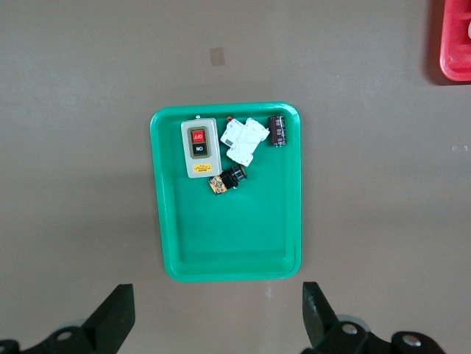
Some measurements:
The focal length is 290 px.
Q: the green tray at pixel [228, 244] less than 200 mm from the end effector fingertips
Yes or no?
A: No
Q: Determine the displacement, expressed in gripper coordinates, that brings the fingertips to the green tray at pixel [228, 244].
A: 9 mm to the left, 101 mm down and 397 mm forward
